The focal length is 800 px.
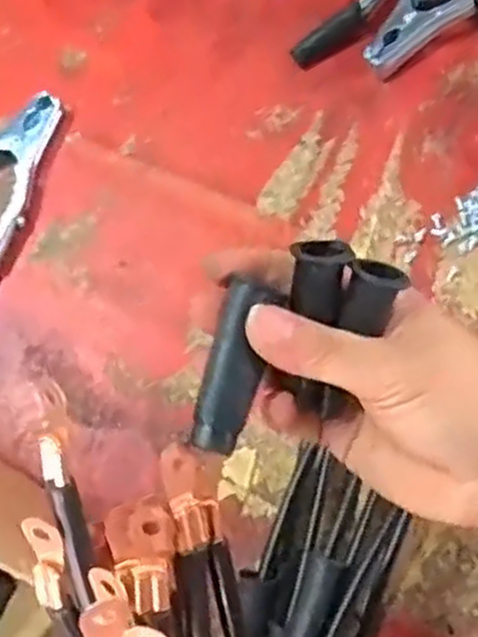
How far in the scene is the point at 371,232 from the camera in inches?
22.60

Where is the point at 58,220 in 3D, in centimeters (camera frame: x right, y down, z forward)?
(-13.5, -7.4, 60.4)

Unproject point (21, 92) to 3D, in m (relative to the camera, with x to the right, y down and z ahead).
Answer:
(-0.170, -0.177, 0.629)

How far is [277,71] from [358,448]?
38.6 cm

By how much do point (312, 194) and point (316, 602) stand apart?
282 millimetres

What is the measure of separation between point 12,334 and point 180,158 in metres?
0.18

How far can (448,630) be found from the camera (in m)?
0.51

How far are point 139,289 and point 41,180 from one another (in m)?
0.11

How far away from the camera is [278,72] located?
61.1cm

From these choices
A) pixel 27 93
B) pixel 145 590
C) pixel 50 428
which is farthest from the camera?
pixel 27 93

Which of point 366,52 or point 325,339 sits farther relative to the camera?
point 366,52

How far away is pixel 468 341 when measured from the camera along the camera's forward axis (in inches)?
11.43

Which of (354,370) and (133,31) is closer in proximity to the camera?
(354,370)

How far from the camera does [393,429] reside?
27.8 centimetres

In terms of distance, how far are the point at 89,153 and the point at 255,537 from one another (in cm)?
30.9

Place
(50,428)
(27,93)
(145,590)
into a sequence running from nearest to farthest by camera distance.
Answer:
(145,590) → (50,428) → (27,93)

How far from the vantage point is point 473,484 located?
279 mm

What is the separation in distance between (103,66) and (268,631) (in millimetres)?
428

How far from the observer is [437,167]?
58.8cm

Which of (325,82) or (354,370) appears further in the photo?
(325,82)

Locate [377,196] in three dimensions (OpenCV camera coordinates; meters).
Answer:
(0.103, -0.091, 0.583)

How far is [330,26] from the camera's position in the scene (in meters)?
0.60

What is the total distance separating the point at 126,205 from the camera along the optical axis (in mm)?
603
